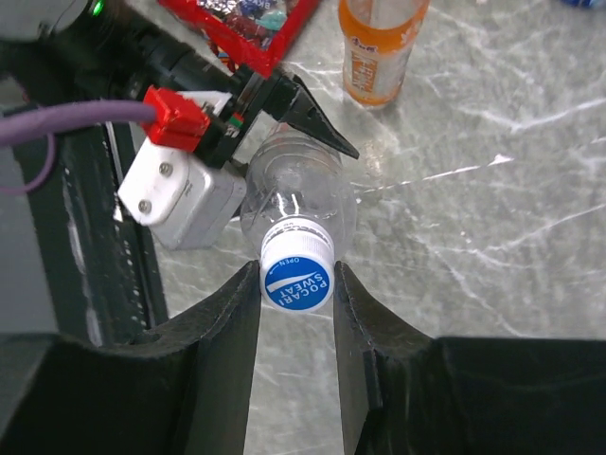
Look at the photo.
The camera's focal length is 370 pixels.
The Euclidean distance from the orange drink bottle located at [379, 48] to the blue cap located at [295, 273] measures 0.21 m.
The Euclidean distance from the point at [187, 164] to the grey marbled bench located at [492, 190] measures 0.36 m.
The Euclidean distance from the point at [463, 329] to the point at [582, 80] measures 0.30 m.
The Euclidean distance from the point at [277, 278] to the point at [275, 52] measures 0.35 m.
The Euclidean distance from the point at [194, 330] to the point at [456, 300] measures 0.39 m.
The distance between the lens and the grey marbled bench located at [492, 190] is 0.41 m.
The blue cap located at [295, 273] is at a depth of 0.13 m.
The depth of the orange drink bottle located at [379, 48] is 0.27 m.
